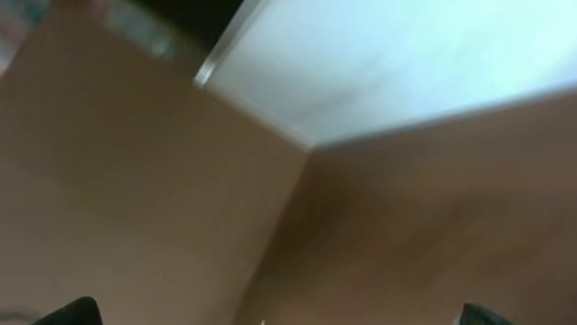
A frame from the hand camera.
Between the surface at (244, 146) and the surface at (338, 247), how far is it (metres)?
About 0.455 metres, straight-line.
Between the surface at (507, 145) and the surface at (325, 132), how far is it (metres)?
About 0.502 metres, straight-line.
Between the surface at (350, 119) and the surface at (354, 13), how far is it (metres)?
About 0.335 metres, straight-line.
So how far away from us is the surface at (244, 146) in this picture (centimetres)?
Somewhere near 111.7 centimetres.
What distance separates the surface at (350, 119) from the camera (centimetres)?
Close to 86.7 centimetres.
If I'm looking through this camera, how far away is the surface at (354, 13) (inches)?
Its depth is about 21.8 inches.
